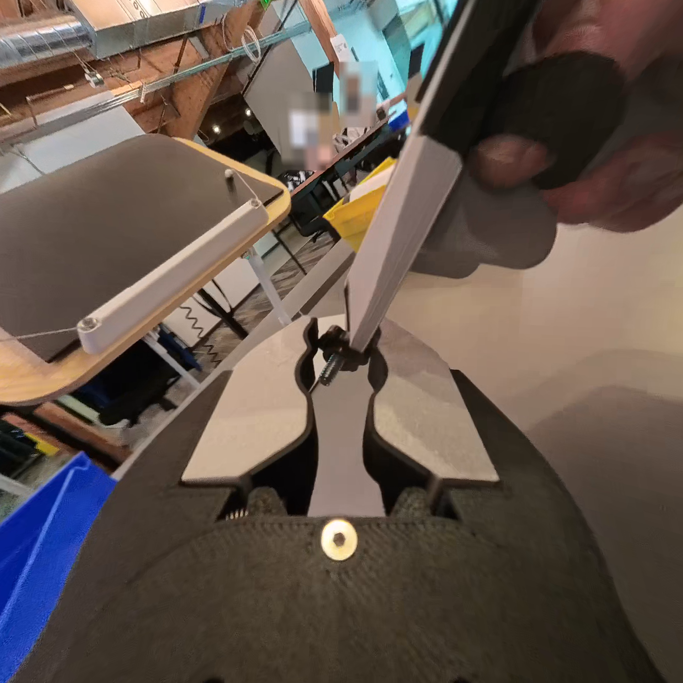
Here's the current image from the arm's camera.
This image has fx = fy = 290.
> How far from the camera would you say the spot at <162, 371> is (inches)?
68.2 inches.
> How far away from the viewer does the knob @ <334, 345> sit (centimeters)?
11.7 centimeters.
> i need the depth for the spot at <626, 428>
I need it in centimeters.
13.4 centimeters.
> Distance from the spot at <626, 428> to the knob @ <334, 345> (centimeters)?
14.2 centimeters.
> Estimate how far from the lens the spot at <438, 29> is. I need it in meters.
4.723 meters.
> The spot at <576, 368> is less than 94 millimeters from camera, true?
No.
